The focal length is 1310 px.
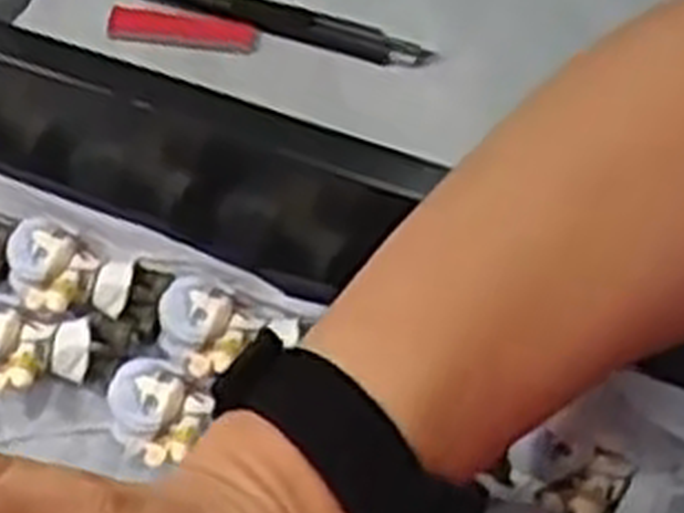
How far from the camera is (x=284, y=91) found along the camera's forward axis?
558 millimetres

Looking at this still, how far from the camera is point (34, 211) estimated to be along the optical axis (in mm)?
493

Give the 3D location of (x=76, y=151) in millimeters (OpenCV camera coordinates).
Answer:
(-103, -41, 503)

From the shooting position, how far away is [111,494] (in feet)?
0.867

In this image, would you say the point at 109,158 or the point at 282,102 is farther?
the point at 282,102

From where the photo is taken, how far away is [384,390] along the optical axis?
32.2cm

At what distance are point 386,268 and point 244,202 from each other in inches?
6.42

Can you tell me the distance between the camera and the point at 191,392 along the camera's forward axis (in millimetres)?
442

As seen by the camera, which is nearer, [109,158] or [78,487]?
[78,487]

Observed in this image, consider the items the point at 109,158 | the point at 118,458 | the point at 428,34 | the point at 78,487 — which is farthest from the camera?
the point at 428,34

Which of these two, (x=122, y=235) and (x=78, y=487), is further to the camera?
(x=122, y=235)

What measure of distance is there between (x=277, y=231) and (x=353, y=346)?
16.0 centimetres

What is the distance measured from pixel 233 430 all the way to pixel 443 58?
0.886 feet

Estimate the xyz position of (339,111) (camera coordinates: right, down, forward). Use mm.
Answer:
(-1, -61, 552)

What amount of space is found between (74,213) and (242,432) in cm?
19.3

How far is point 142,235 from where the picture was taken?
0.482m

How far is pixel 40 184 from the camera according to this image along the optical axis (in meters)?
0.491

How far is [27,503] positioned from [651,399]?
0.786ft

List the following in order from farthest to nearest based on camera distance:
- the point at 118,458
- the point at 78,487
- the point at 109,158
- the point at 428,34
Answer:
the point at 428,34, the point at 109,158, the point at 118,458, the point at 78,487

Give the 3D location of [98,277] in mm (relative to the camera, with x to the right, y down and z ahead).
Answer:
(-88, 8, 468)

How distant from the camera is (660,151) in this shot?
1.113ft

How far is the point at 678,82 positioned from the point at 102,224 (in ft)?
0.748

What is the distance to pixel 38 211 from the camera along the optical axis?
493 mm
